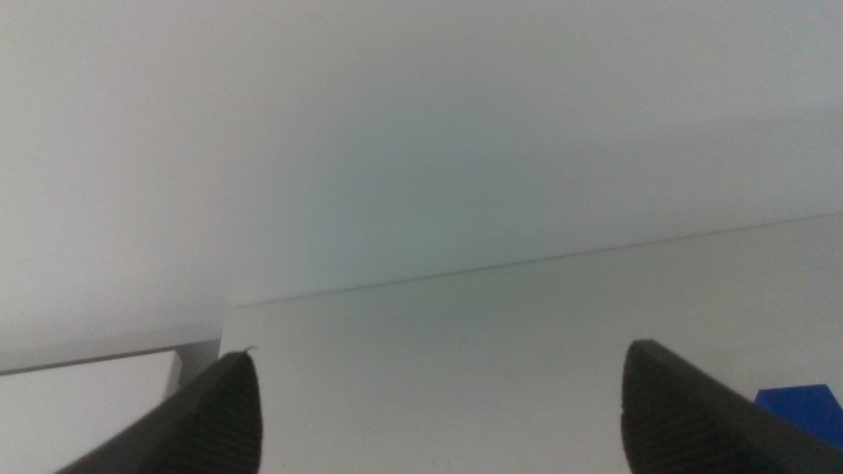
[INFO] vertical TCP jog to the blue cube in wrist frame: 198 mm down.
[INFO] the blue cube along-axis offset from the jaw tips: 260 mm.
[INFO] the blue cube side relative to gripper (left/right): Right.
